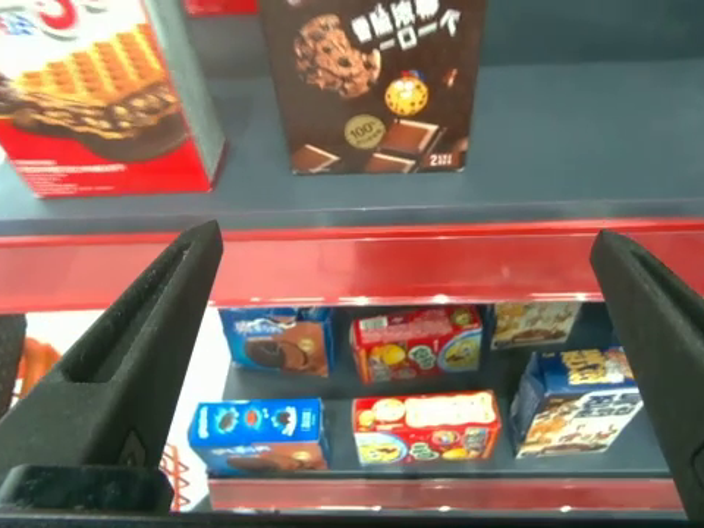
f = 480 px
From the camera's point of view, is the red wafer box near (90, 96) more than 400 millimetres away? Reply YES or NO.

NO

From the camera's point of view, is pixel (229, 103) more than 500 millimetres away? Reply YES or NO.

NO

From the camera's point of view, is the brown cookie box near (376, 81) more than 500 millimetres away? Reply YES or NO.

NO

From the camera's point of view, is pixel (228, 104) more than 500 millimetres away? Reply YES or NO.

NO

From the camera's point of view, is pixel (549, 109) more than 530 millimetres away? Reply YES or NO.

NO

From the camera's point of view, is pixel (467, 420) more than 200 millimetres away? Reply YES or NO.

YES

